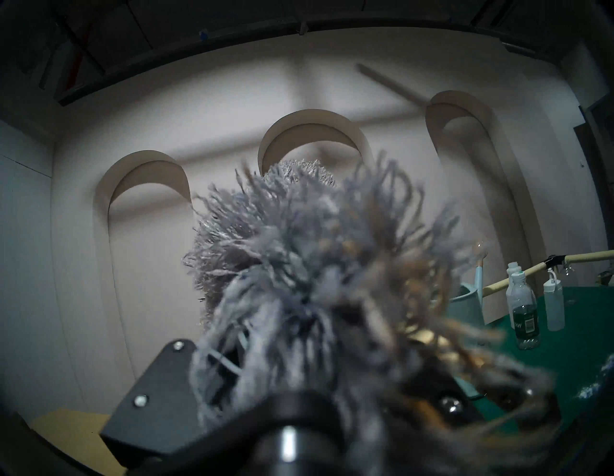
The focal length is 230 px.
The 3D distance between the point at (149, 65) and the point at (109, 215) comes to 1.35 meters.
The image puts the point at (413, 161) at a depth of 1.61 meters.
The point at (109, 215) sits 1.67 meters from the camera.
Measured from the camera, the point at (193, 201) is 1.52 meters away.
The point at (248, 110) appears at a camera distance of 1.63 meters.
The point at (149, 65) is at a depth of 1.71 meters.
